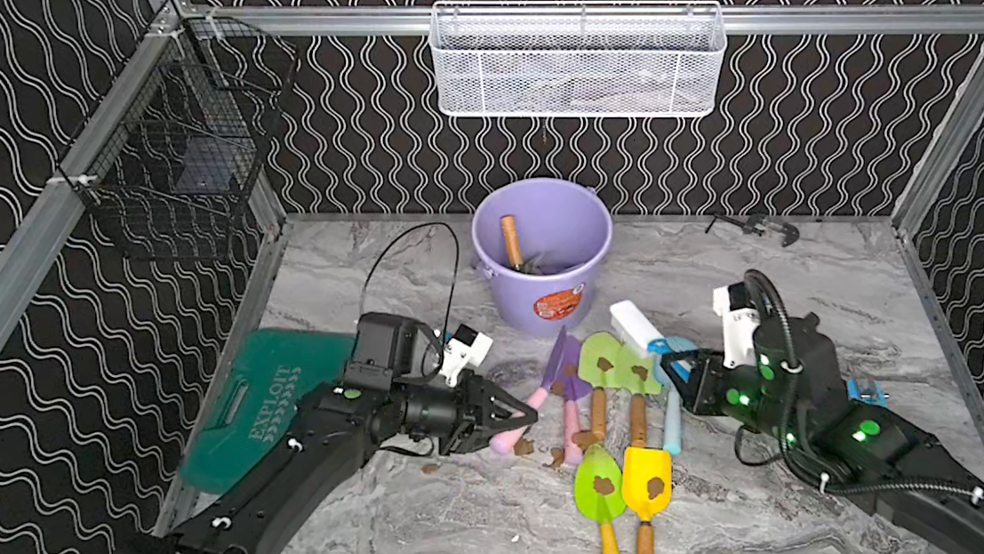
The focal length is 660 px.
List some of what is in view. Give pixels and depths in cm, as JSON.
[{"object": "lime front trowel wooden handle", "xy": [509, 233], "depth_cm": 104.0}, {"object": "green plastic tool case", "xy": [262, 396], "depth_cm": 94.0}, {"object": "yellow square trowel", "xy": [646, 471], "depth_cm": 91.5}]
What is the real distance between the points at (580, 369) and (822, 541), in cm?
39.9
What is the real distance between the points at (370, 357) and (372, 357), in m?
0.003
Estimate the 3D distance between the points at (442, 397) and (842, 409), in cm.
40.5
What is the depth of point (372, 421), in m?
0.621
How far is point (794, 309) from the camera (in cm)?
111.5
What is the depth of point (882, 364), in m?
1.039
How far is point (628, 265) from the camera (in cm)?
116.5
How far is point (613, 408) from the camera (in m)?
0.989
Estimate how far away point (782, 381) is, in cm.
59.3
